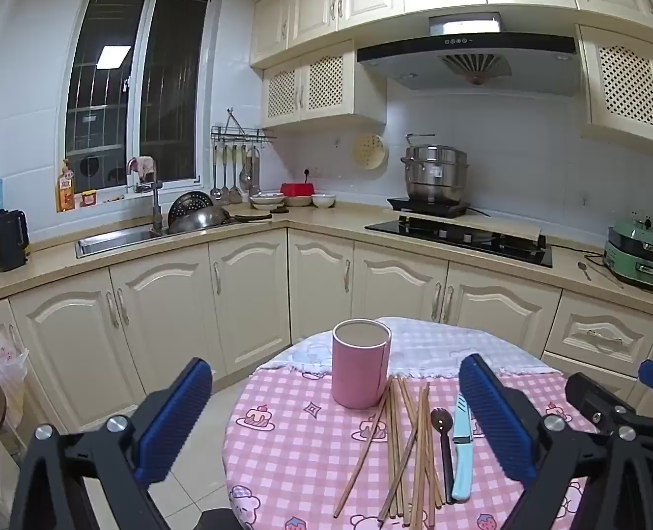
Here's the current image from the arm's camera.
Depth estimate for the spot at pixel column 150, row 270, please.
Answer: 0.988 m
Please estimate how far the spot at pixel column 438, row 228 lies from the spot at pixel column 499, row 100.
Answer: 0.787 m
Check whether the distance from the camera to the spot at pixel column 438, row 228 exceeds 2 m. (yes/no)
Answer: no
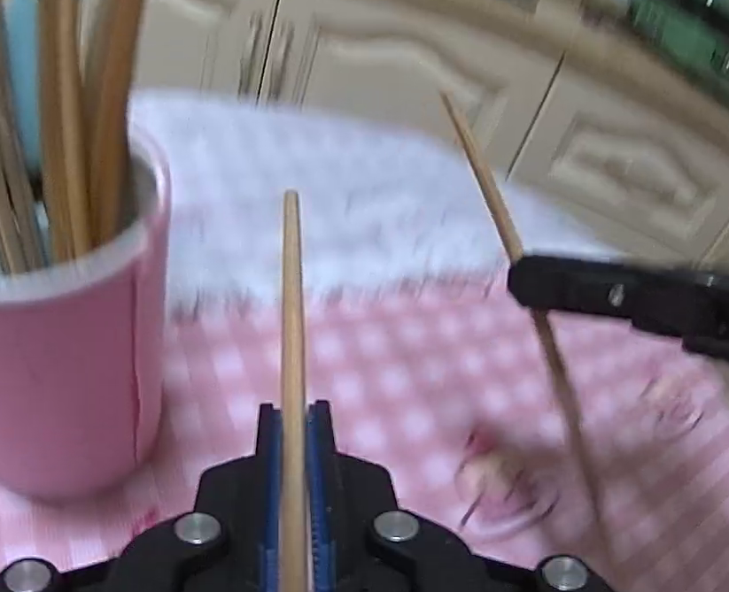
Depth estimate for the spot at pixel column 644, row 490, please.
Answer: 0.247 m
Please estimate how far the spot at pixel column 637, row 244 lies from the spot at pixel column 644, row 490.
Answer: 0.708 m
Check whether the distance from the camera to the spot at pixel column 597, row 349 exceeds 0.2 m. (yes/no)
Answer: yes
